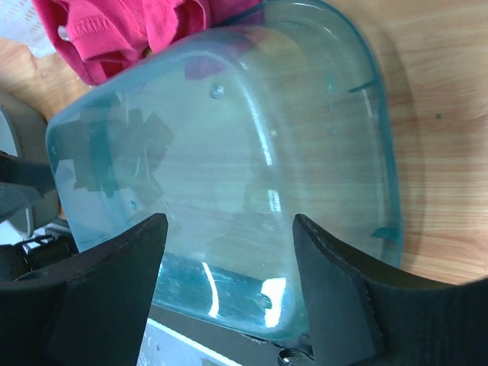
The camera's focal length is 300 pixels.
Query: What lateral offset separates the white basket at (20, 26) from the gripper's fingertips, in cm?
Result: I'd say 27.5 cm left.
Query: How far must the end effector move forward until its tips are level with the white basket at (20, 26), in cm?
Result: Roughly 31.1 cm.
